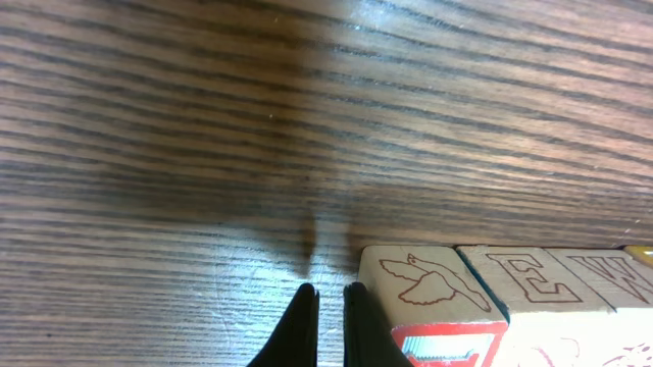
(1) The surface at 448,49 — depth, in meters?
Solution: ~0.08m
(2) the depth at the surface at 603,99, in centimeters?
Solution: ~9cm
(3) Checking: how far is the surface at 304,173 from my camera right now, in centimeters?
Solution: ~9cm
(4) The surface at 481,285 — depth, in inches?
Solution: ~4in
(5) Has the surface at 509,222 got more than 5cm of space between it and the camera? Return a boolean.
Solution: True
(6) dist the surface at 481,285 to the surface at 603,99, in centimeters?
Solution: ~6cm
